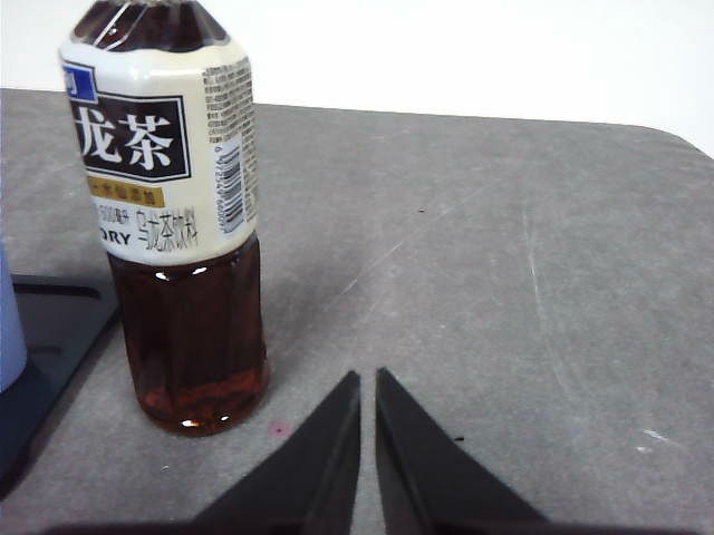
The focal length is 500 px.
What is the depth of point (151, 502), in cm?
21.1
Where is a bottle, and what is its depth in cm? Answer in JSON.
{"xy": [157, 77], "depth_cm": 14.9}
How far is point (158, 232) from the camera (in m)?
0.173
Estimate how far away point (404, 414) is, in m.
0.096
